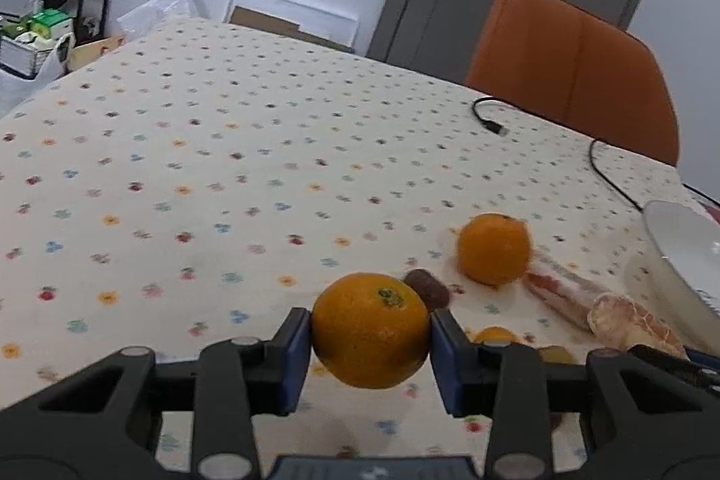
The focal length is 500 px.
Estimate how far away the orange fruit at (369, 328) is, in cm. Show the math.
True span ≈ 3.3 cm
Opposite edges: (367, 388), (372, 273)
Span in the image = √((372 − 367)² + (388 − 273)²) = 115 px
Distance = focal length × true span ÷ span in the image = 500 × 3.3 ÷ 115 = 14.3 cm
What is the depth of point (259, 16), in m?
1.616
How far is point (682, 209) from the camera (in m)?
0.400
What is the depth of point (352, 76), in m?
0.502
